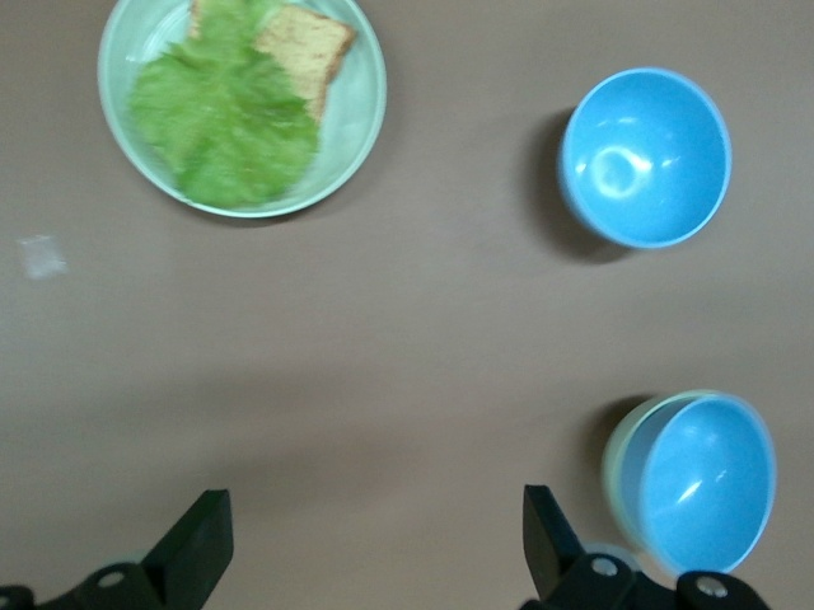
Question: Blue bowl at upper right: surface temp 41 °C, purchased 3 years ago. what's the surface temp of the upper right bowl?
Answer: The upper right bowl's surface is at 41 °C.

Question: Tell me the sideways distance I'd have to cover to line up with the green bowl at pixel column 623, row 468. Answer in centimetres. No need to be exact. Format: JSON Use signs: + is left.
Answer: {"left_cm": -17}

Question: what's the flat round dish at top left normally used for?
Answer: Serving food

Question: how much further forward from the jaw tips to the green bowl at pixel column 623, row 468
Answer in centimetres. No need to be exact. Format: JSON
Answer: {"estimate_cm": 20}

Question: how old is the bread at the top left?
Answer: The photo can't tell us how old the bread is.

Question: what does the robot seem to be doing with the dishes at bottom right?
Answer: It looks like it's stacking or unstacking a blue bowl and a pale green one.

